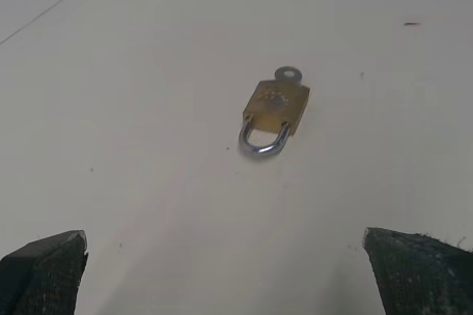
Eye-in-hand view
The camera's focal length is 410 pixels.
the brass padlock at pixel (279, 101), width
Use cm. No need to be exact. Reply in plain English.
To fit around the brass padlock at pixel (279, 101), the fingers should spread 2 cm.
